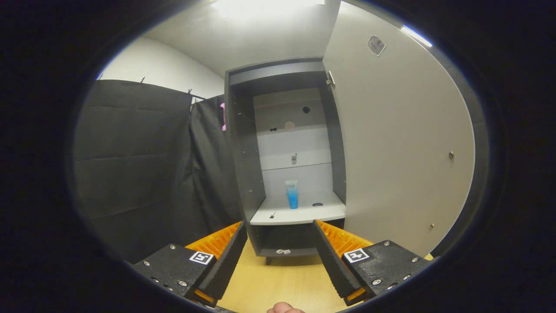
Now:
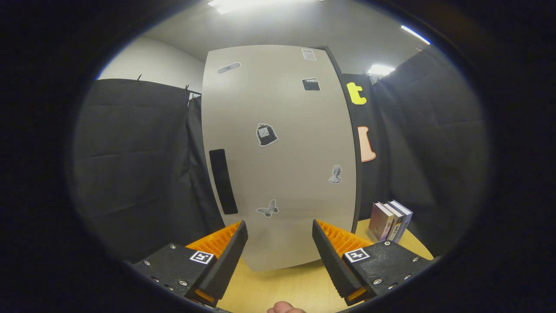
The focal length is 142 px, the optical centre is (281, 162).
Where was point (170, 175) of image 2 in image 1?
[173, 179]
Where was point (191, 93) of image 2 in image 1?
[194, 97]
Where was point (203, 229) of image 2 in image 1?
[205, 231]
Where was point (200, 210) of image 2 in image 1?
[203, 213]
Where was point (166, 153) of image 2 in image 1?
[169, 156]
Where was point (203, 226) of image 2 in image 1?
[206, 228]
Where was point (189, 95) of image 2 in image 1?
[191, 99]
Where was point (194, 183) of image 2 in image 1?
[197, 187]
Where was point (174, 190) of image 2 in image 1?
[177, 193]
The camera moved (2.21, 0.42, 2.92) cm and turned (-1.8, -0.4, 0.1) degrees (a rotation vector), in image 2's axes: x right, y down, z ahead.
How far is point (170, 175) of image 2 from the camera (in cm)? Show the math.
Match in image 1: (173, 179)
Lens distortion: too large to triangulate
Estimated depth ≈ 79.1 cm
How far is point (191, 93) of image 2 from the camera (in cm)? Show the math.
Match in image 1: (194, 97)
Lens distortion: too large to triangulate
Estimated depth ≈ 106.4 cm
